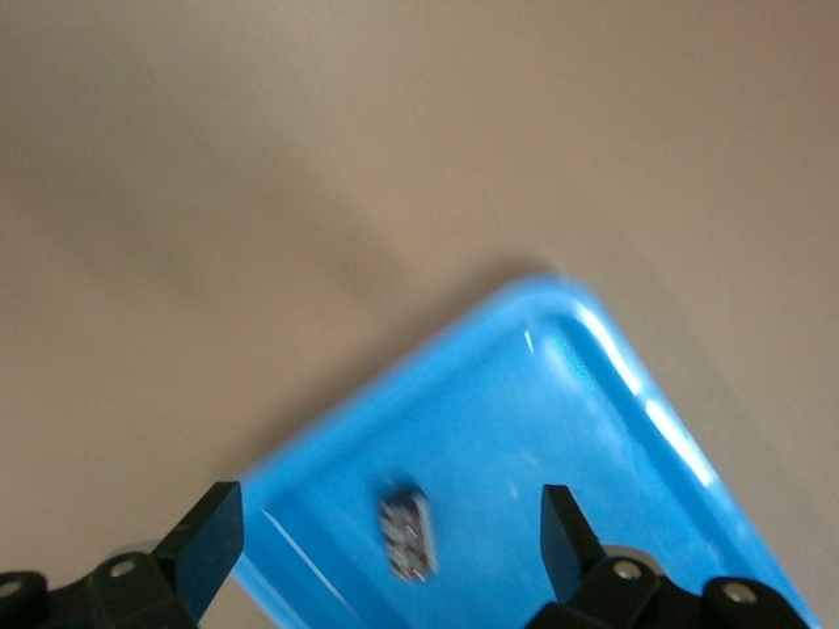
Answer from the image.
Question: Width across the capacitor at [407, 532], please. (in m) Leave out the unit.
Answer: 0.031

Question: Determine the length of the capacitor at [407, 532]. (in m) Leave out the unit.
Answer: 0.062

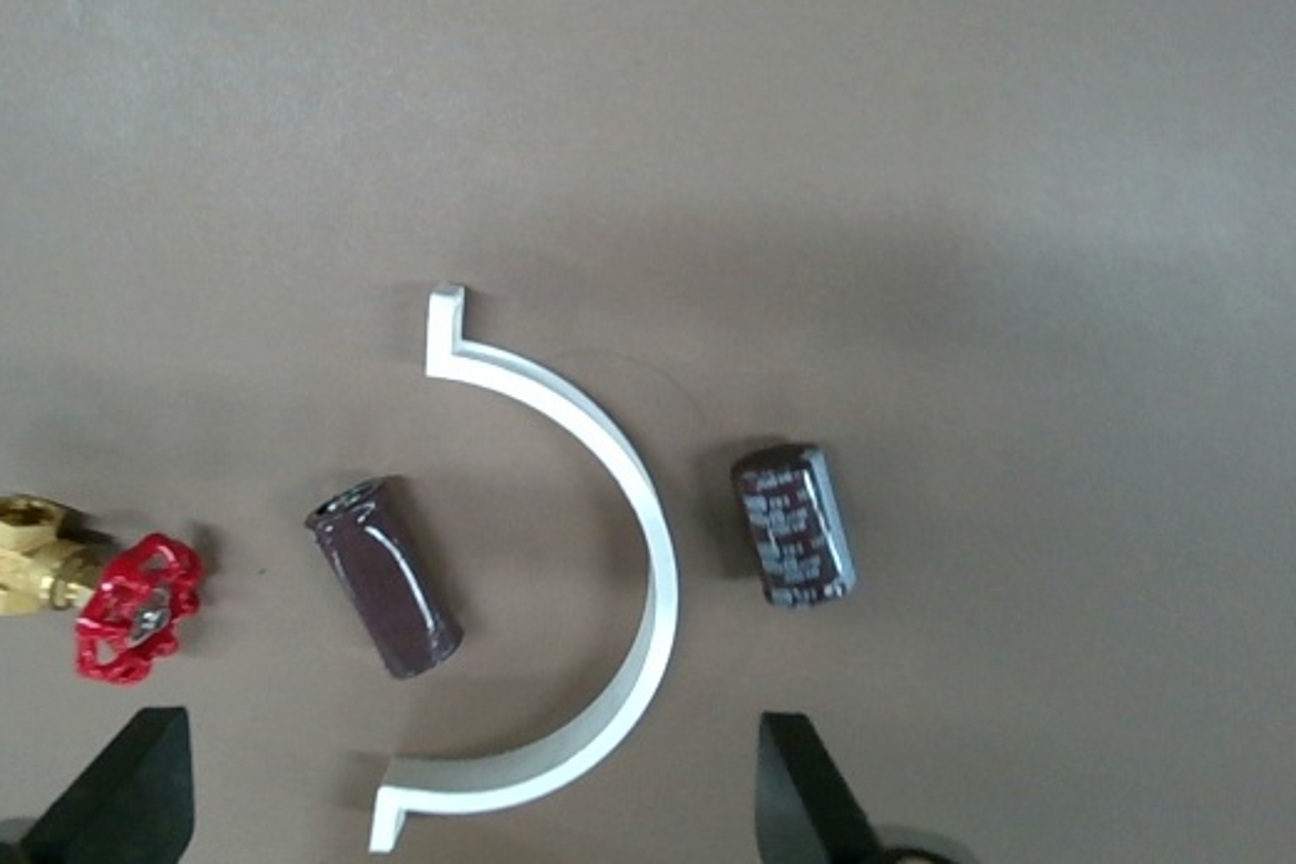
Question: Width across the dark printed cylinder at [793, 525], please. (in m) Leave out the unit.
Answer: 0.029

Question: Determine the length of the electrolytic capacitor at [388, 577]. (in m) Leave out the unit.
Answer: 0.065

